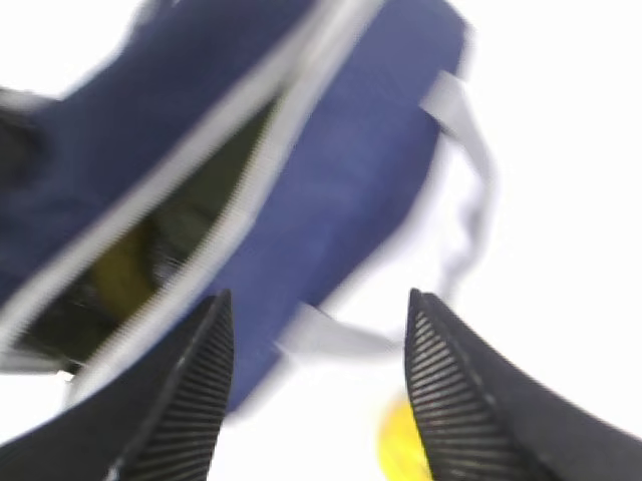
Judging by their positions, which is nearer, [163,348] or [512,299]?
[163,348]

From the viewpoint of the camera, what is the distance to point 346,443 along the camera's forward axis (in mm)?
312

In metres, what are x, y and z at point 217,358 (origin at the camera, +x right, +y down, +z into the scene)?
(-0.022, 0.028, 0.103)

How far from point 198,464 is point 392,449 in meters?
0.250

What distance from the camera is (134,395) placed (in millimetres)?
76

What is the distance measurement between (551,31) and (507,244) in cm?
18.6

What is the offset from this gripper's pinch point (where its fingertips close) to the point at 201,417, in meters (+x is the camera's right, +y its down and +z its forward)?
(-0.022, 0.011, -0.028)

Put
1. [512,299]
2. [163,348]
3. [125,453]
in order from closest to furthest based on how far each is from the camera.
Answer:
[125,453] < [163,348] < [512,299]

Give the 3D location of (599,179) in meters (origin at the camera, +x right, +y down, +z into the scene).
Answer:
(0.206, -0.031, 0.370)

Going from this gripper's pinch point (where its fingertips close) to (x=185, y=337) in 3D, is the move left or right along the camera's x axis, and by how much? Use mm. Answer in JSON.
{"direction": "left", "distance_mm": 25}

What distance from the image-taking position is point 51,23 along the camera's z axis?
37.9 cm

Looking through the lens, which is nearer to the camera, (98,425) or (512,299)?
(98,425)

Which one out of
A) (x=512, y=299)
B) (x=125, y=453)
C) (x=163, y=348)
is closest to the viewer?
(x=125, y=453)

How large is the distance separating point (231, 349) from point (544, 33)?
39.2 centimetres

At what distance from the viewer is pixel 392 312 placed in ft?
1.085

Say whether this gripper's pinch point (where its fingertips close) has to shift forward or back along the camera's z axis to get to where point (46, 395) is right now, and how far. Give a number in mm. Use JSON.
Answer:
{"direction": "forward", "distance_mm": 190}

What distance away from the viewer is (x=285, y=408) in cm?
31.2

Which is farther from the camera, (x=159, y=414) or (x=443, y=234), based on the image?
(x=443, y=234)

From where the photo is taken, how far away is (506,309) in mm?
336

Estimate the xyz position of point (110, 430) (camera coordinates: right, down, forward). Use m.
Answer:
(-0.028, 0.028, 0.066)

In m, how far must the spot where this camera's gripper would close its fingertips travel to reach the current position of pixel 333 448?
0.223

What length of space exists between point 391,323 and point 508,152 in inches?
6.17

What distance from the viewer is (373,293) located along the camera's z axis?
0.335 m

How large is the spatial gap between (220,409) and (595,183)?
352 millimetres

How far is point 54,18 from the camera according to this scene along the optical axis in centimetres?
38.0

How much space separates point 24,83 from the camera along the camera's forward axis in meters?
0.365

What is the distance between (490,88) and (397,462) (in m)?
0.276
